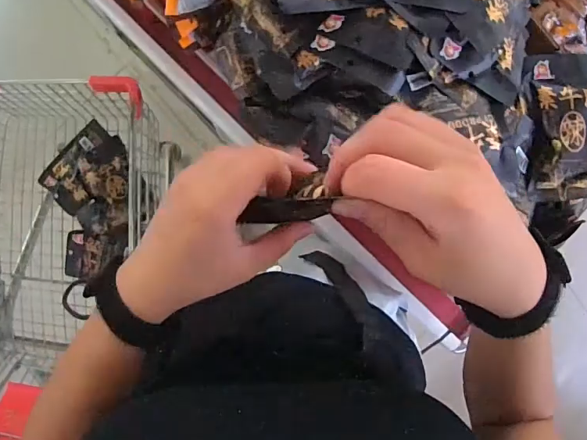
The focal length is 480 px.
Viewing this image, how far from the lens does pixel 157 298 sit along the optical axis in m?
0.264

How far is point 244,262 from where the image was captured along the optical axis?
274 millimetres

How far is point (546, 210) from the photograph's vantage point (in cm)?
52.0

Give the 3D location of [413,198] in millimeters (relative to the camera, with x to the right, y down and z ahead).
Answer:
(49, -8, 193)

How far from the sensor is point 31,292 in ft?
2.919

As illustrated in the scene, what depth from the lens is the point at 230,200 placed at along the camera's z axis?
25.4 centimetres

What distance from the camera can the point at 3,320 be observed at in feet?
2.925

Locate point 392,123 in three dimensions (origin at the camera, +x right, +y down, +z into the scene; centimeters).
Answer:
(4.5, -4.3, 21.0)

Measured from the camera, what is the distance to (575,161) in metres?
0.494

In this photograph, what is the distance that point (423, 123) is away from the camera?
210 mm

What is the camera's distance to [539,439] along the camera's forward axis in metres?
0.319
